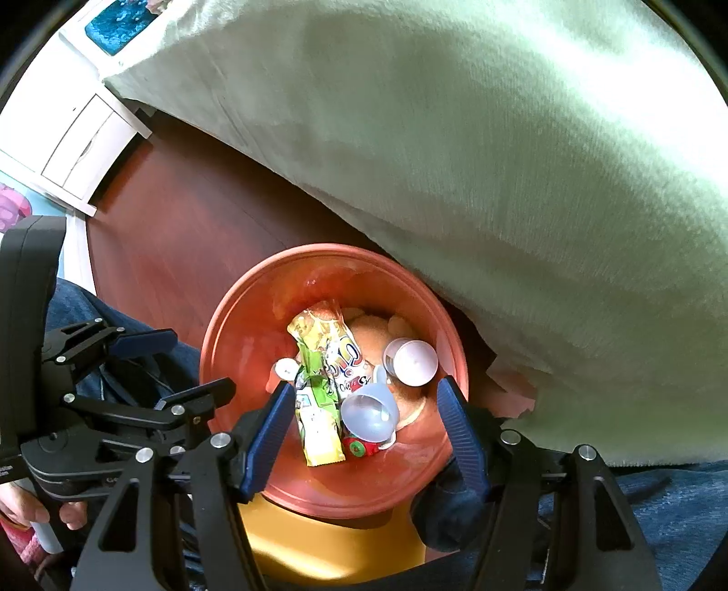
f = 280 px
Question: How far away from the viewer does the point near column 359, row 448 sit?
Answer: 28.6 cm

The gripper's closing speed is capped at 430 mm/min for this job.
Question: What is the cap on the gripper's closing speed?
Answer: 430 mm/min

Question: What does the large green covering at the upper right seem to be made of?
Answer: Woven fabric

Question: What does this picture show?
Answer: A gripper is held over a round reddish-orange tub containing snack wrappers, pale plastic cups and a brown plush toy.

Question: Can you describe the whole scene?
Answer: A black gripper with blue finger pads reaches towards a round tub of mixed items, with a yellow surface just below it. A pale green cloth hangs across the upper right, and a dark reddish-brown floor and white furniture are visible to the left. Blue denim and part of a person's hand can be seen near the lower edges.

